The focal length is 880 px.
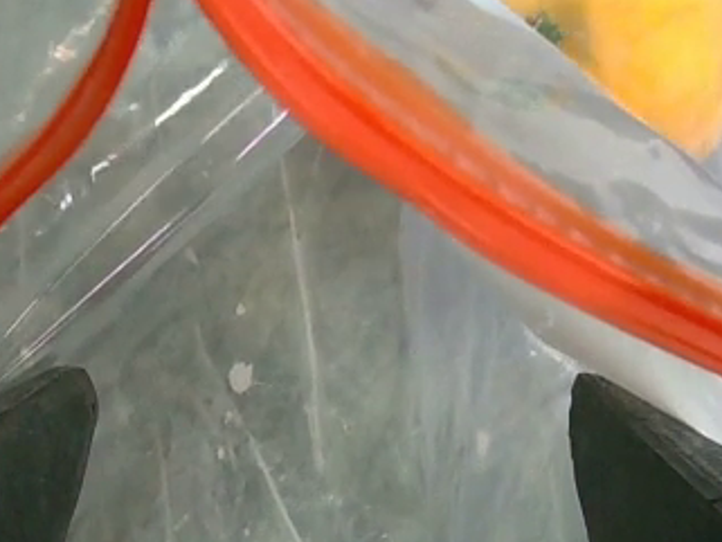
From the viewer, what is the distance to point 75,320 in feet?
0.535

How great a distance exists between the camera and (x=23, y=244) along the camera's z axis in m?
0.158

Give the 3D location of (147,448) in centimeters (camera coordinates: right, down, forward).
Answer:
(-4.1, 3.5, 17.0)

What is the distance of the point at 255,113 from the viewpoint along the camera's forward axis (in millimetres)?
220

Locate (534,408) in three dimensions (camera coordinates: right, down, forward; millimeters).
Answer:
(61, 48, 310)

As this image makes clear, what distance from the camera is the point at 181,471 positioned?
0.176 metres

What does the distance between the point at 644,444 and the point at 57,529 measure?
3.50 inches

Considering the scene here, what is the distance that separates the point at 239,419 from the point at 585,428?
81 mm

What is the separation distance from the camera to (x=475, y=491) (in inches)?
10.46

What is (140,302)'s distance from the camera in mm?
177

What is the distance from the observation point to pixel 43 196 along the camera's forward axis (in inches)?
6.44

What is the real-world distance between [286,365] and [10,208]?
0.251ft

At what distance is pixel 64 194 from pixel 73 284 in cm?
1.7

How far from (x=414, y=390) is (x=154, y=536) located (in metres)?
0.102

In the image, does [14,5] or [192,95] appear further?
[192,95]

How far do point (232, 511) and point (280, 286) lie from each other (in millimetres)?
55

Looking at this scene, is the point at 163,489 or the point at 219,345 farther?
the point at 219,345

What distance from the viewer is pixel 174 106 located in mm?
197

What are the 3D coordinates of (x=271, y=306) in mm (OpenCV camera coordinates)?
(-21, 9, 209)

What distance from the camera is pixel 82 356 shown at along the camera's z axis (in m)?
0.163
